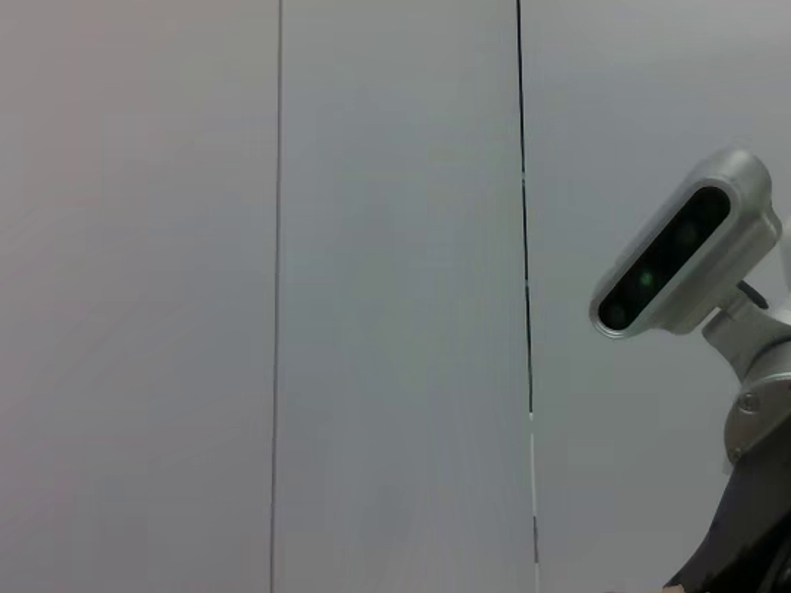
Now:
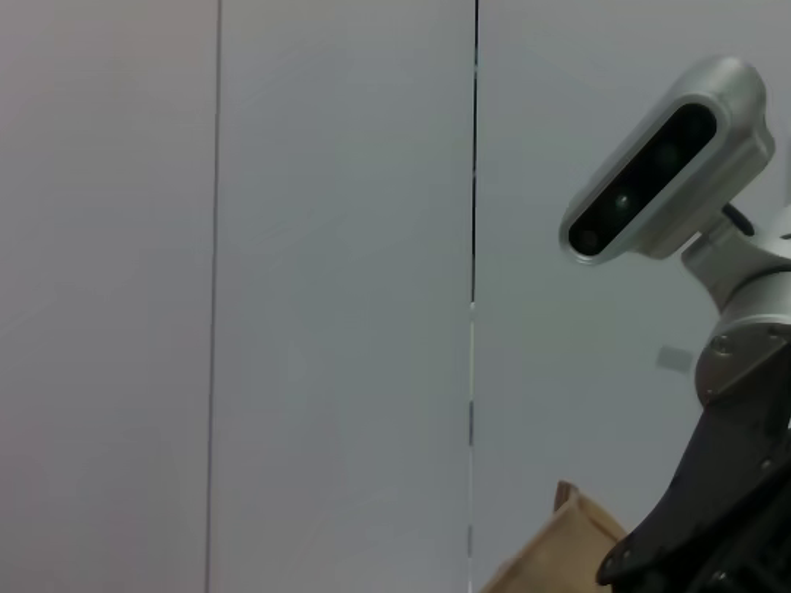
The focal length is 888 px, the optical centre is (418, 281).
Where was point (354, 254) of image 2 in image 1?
[411, 362]
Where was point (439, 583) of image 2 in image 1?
out of view
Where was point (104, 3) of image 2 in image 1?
[174, 137]
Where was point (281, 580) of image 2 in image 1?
out of view
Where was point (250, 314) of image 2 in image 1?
[312, 423]
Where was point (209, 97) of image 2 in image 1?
[271, 217]
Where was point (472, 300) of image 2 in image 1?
[530, 410]
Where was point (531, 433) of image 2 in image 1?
[599, 541]
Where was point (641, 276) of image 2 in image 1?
[701, 375]
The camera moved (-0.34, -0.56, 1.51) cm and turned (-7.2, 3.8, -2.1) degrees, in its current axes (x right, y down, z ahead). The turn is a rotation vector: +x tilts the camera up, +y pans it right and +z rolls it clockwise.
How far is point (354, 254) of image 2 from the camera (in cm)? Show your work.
In image 1: (411, 362)
Lens distortion: small
With the camera's turn undone = (411, 362) rotated by (7.2, -3.8, 2.1) degrees = (351, 249)
Disparity in y = 249 - 254 = -5 px, too small to triangulate
Depth ≈ 72.2 cm
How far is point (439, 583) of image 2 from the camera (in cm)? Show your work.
In image 1: out of view, so can't triangulate
Depth ≈ 84.5 cm
